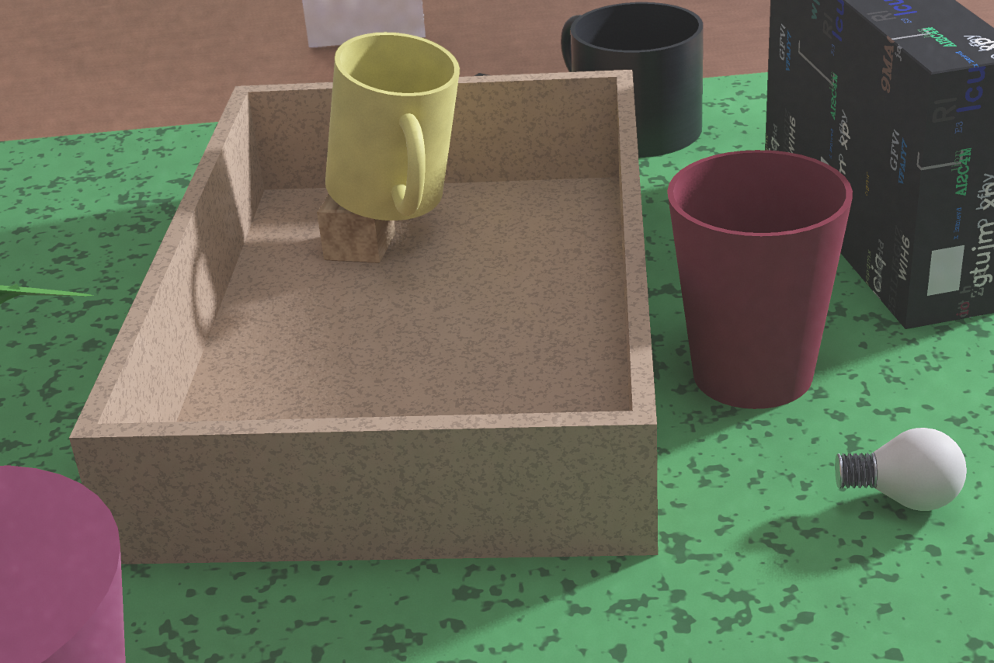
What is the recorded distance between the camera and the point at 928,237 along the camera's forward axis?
0.79 m

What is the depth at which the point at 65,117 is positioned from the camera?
282.8cm

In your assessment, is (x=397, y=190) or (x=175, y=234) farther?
(x=397, y=190)

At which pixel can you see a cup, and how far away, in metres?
(757, 276), 0.714 metres

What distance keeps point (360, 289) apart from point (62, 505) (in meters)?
0.36

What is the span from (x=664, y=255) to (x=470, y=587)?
307 mm

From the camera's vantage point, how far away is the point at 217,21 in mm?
3201

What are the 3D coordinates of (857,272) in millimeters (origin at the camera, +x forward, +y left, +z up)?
(872, -212, 35)

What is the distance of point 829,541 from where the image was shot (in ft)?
2.23

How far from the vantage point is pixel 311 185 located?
1.00 metres

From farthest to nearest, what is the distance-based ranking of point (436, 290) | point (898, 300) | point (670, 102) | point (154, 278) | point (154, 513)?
point (670, 102) → point (436, 290) → point (898, 300) → point (154, 278) → point (154, 513)

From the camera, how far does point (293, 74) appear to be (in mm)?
2932

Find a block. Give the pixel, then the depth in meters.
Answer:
(352, 234), 0.906 meters

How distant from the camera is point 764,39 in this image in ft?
9.59

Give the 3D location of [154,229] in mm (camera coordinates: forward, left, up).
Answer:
(977, 225, 67)

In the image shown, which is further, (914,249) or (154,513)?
(914,249)

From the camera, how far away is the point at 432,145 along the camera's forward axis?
2.848ft

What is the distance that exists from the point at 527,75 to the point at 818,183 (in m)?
0.26

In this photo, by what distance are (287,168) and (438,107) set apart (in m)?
0.18
